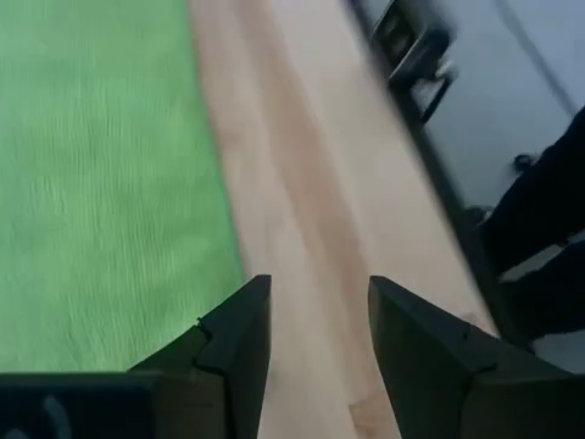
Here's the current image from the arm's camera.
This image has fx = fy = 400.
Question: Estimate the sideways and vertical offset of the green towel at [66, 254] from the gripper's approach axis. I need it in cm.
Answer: Move 11.4 centimeters to the left and 2.2 centimeters down.

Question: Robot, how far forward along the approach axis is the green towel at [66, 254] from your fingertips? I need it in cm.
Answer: 7.3 centimeters more.

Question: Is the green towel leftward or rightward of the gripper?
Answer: My answer: left.

